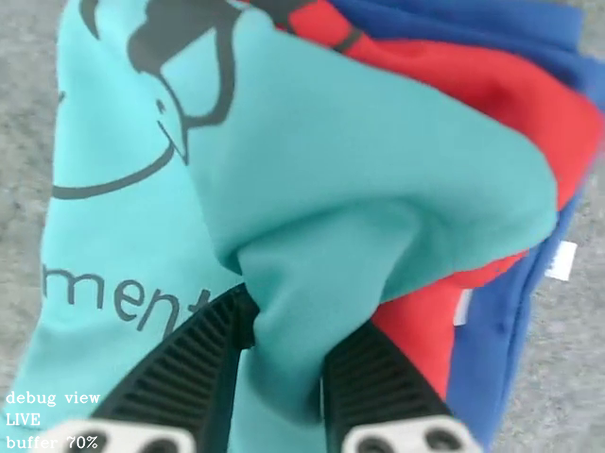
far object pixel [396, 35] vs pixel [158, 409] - pixel [396, 35]
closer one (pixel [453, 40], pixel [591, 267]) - pixel [453, 40]
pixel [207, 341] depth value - 4.0 in
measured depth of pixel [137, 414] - 3.1 in
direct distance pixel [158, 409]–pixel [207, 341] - 0.9 in
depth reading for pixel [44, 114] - 7.0 in
